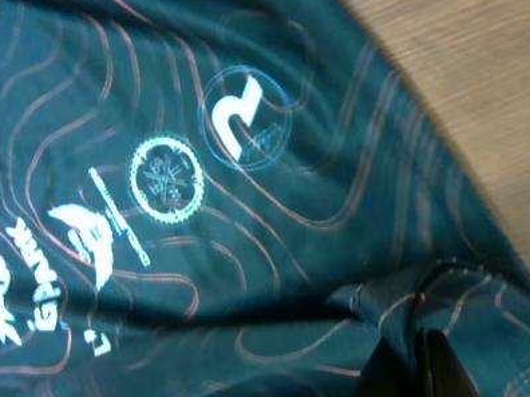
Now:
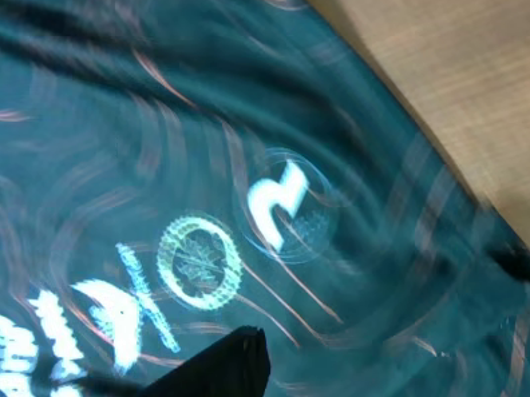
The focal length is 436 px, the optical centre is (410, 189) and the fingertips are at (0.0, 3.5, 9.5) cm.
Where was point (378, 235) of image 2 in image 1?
[332, 138]
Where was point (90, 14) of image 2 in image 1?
out of view
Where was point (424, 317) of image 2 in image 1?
[383, 210]
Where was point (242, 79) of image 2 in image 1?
out of view
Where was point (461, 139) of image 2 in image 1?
[409, 49]
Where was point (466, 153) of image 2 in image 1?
[414, 61]
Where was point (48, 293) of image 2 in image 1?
[21, 220]
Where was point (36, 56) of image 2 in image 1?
out of view
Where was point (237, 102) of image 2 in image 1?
[192, 18]
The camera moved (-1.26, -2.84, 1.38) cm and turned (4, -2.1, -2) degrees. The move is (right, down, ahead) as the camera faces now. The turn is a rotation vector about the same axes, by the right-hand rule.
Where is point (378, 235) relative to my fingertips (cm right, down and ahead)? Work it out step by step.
Match in image 1: (332, 138)
Lens distortion: small
With the camera's turn undone = (332, 138) rotated by (-4, 2.1, 2) degrees = (350, 166)
Parallax in y = 166 - 235 = -69 px
Pixels from centre = 166 - 189 = -23 px
Depth = (focal length · move down - pixels from centre · move ahead) / parallax = (436 · (-2.84) - (-23) · 1.38) / (-69) = (-1238.24 - (-31.74)) / (-69) = -1206.5 / (-69) = 17.5 cm
Right of the camera = (x - centre x) · depth / focal length = (378 - 410) · 17.5 / 436 = -1.3 cm
Down from the camera = (y - centre y) · depth / focal length = (235 - 189) · 17.5 / 436 = 1.8 cm
From the fingertips = (right, down, depth) - fingertips = (-1.3, 1.8, 17.5) - (0.0, 3.5, 9.5) = (-1.3, -1.7, 8.0) cm
Between the fingers? no
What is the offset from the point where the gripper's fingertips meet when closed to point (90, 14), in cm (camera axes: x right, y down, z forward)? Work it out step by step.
Match in image 1: out of view, so can't triangulate
Estimated depth ≈ 21.5 cm
Right of the camera ≈ -16.0 cm
Down from the camera ≈ -8.8 cm
From the fingertips = (right, down, depth) - fingertips = (-16.0, -8.8, 21.5) - (0.0, 3.5, 9.5) = (-16.0, -12.3, 12.0) cm
Between the fingers? no
